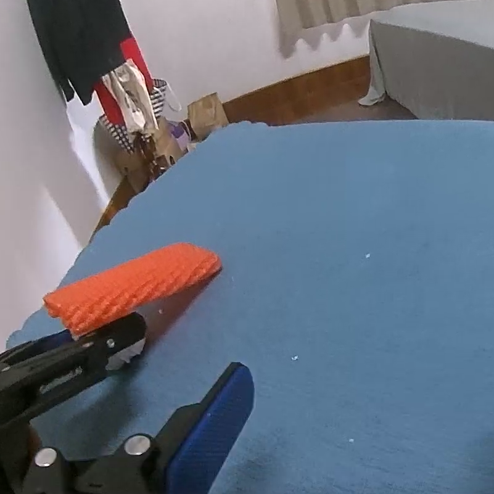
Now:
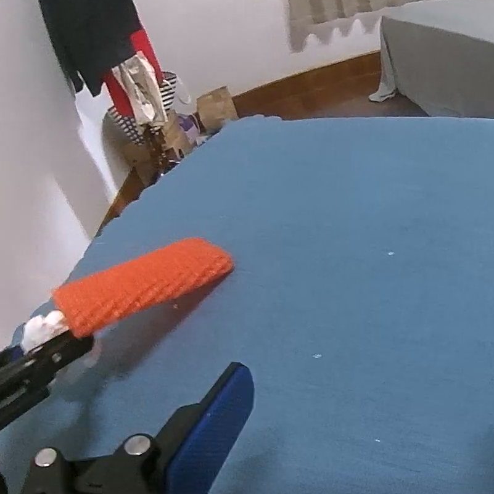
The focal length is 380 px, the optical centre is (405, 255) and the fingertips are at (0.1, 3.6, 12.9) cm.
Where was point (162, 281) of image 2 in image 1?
[152, 284]
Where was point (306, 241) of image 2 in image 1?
[293, 245]
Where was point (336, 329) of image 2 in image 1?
[326, 332]
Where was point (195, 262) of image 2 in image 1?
[184, 265]
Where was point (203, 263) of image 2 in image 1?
[191, 266]
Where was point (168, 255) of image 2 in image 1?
[157, 259]
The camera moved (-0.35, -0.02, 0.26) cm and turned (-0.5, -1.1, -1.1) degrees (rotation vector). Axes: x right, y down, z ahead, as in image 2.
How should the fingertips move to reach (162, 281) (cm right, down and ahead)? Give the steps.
In image 1: (152, 284)
Lens distortion: too large to triangulate
Depth ≈ 20.6 cm
Right of the camera ≈ -15.5 cm
Down from the camera ≈ 1.7 cm
Offset = (right, down, depth) - fingertips = (-15.5, 1.7, 20.6) - (0.1, 3.6, 12.9) = (-15.6, -1.9, 7.7) cm
Is that point where the fingertips would close? no
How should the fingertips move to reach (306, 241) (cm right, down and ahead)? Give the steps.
In image 1: (293, 245)
Lens distortion: small
Corrected for the turn = (293, 245) rotated by (0.5, 1.1, 1.1) degrees = (301, 240)
Parallax in x = 301 - 306 = -5 px, too small to triangulate
Depth ≈ 26.5 cm
Right of the camera ≈ -7.1 cm
Down from the camera ≈ -1.0 cm
Offset = (right, down, depth) - fingertips = (-7.1, -1.0, 26.5) - (0.1, 3.6, 12.9) = (-7.2, -4.6, 13.6) cm
Is that point where the fingertips would close? no
